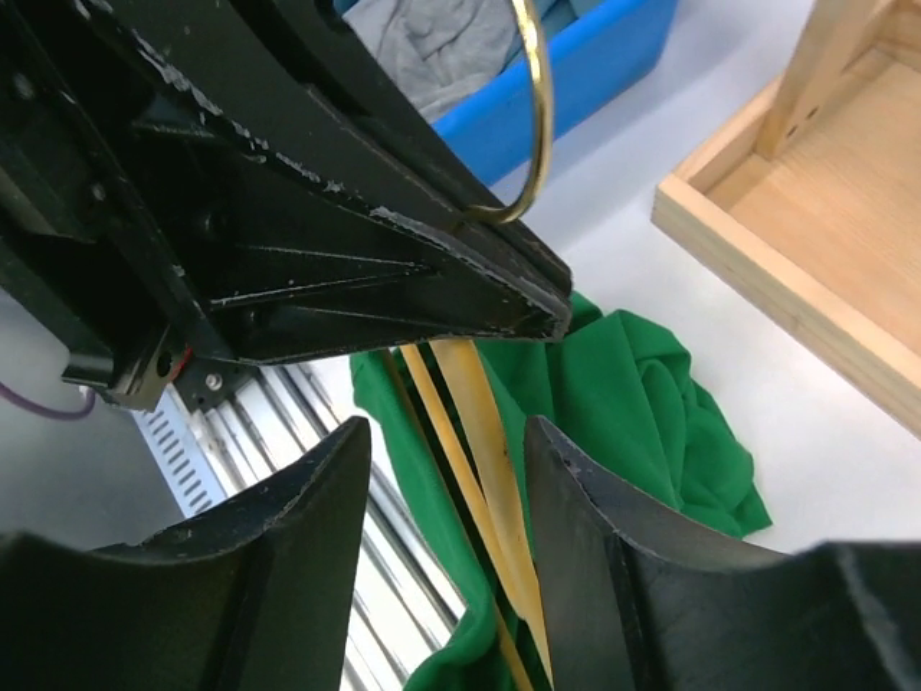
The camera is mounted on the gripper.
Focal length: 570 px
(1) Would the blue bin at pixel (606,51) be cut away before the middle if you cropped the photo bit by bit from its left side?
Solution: No.
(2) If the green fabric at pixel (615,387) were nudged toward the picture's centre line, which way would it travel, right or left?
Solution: Left.
